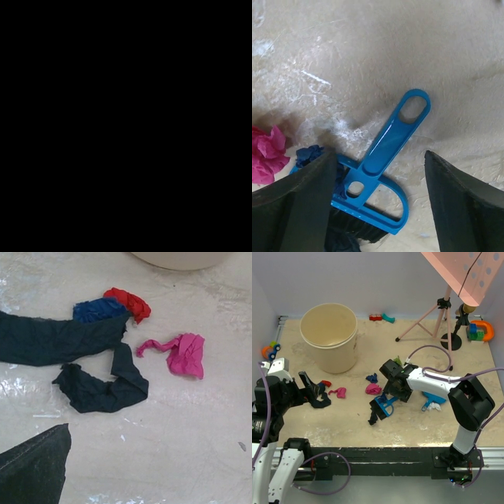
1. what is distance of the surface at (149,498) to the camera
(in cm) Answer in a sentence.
From the viewpoint of this photo, the surface at (149,498) is 36.3 cm away.
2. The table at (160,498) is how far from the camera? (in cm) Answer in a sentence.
Seen from the camera, the table at (160,498) lies at a depth of 36.4 cm.
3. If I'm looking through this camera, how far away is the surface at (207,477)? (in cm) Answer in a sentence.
From the viewpoint of this photo, the surface at (207,477) is 37.6 cm away.
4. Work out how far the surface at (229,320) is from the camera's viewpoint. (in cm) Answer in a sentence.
The distance between the camera and the surface at (229,320) comes out to 40.7 cm.
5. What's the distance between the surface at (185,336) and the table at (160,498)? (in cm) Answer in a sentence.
The real-world distance between the surface at (185,336) and the table at (160,498) is approximately 18.3 cm.
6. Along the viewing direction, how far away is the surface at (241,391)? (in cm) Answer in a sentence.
The distance between the lens and the surface at (241,391) is 39.7 cm.
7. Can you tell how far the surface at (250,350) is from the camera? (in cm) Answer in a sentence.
The z-distance from the camera to the surface at (250,350) is 40.7 cm.
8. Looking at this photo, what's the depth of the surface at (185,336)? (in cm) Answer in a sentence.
The camera sees the surface at (185,336) at a depth of 37.5 cm.
